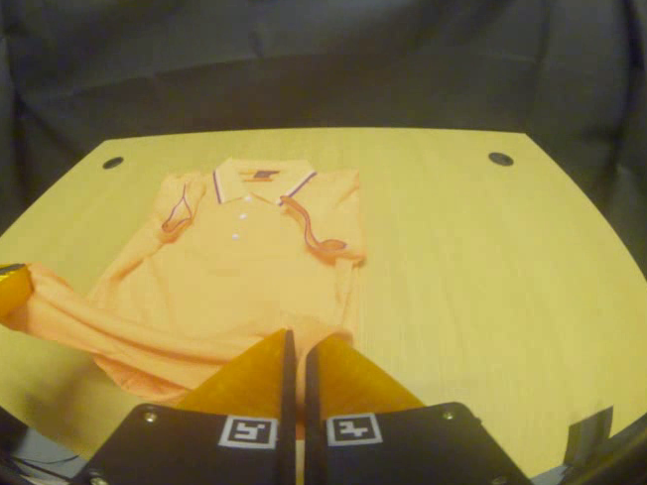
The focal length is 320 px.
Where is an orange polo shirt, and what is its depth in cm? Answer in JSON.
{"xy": [236, 265], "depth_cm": 36.7}
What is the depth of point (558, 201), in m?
0.392
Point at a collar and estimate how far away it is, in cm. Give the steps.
Pixel: (267, 178)
Edge pixels: (213, 180), (306, 181)
Size in pixels = sqrt((306 - 213)**2 + (181 - 180)**2) = 93 px
Actual size ~ 15.7 cm
Distance = focal length * actual size / size in pixels = 320 * 15.7 / 93 = 54.0 cm
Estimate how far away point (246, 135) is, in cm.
68.4
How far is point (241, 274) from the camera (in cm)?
35.5
